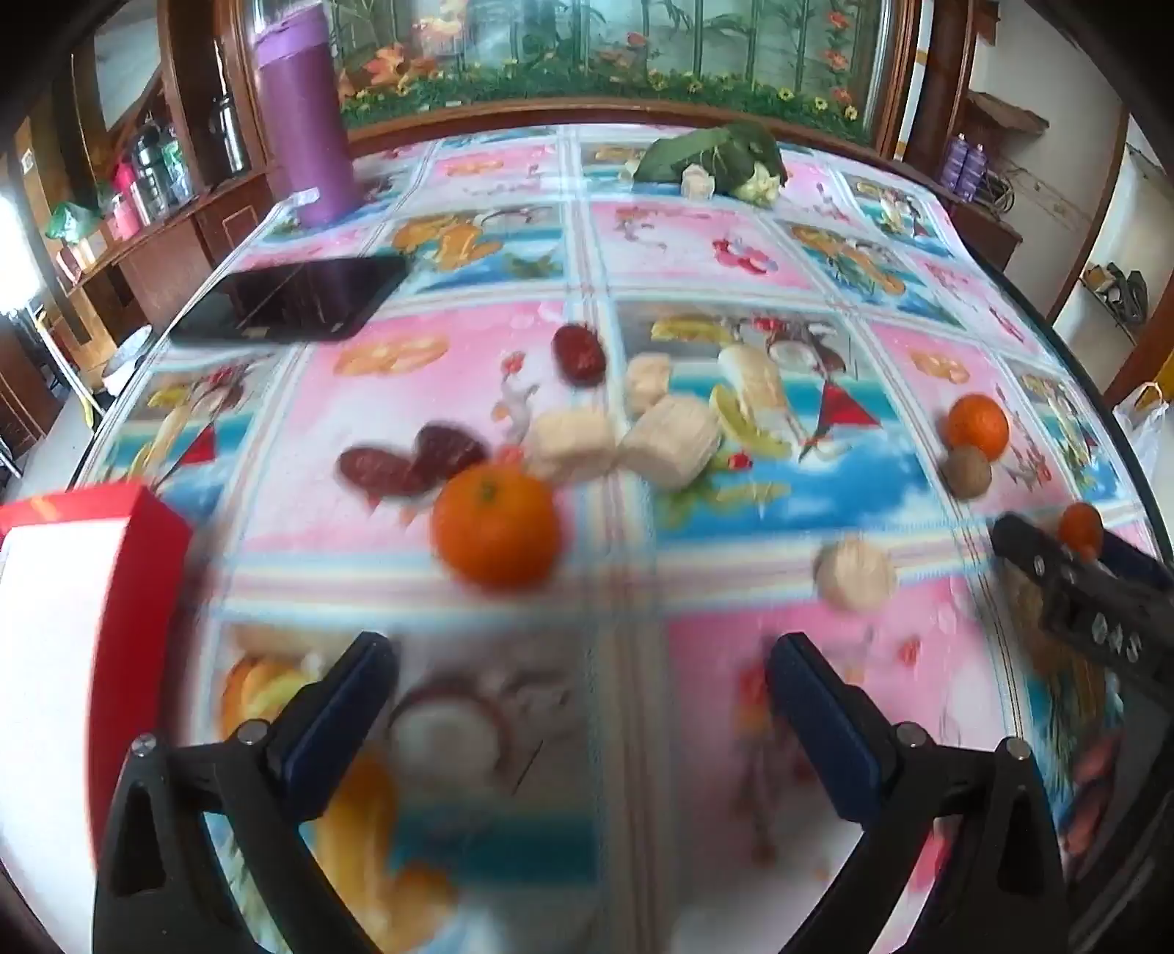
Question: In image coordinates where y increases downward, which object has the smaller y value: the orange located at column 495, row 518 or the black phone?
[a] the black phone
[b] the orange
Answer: a

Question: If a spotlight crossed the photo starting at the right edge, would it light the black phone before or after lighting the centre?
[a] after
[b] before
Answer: a

